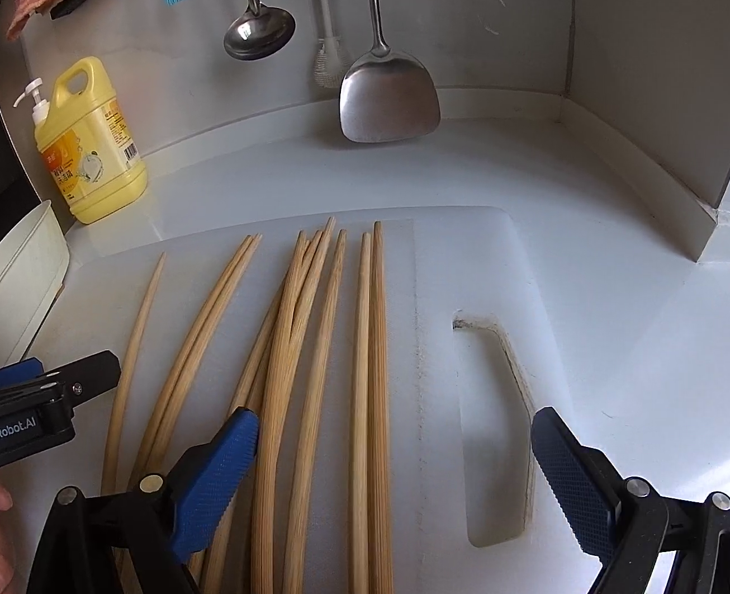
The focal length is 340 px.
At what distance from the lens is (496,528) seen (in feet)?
0.291

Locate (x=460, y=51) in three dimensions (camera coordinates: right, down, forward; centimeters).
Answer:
(10.0, -28.2, 30.8)

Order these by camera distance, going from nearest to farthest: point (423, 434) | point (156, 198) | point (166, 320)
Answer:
1. point (423, 434)
2. point (166, 320)
3. point (156, 198)

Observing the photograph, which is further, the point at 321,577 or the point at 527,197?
the point at 527,197

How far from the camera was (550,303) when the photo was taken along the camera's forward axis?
15.9 centimetres

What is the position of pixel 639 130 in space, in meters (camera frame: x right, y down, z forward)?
(0.241, -0.160, 0.211)

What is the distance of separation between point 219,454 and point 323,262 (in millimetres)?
119

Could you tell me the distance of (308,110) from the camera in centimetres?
35.9

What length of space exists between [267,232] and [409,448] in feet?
0.529

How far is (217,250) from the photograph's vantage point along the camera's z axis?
214 millimetres

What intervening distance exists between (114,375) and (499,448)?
179mm

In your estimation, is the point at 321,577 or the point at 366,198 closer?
the point at 321,577

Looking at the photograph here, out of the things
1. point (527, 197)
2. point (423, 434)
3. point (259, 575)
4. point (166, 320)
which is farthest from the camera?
point (527, 197)

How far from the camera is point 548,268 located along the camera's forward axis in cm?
17.6

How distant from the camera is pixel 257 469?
0.107 metres

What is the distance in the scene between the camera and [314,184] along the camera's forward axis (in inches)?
10.88

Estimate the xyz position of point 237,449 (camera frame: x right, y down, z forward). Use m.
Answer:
(-0.041, 0.047, 0.096)

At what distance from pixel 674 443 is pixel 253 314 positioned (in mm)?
214

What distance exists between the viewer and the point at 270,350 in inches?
5.78

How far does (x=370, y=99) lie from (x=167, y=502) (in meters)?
0.326

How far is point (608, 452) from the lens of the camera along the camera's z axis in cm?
10.4

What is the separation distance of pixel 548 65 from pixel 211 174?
16.40 inches

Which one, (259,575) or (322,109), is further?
(322,109)
